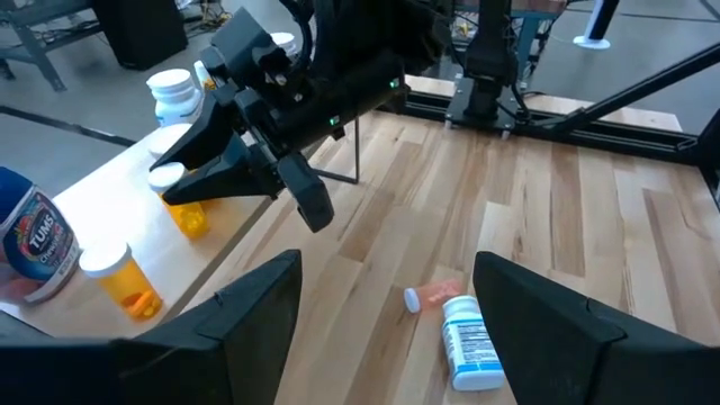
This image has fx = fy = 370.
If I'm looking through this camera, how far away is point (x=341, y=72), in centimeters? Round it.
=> 23 cm.
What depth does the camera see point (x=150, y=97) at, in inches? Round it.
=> 108 in.
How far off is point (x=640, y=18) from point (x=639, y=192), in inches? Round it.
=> 178 in.
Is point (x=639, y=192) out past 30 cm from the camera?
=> Yes.
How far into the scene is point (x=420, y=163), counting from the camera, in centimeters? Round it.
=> 62 cm.
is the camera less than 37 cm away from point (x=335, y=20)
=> Yes.
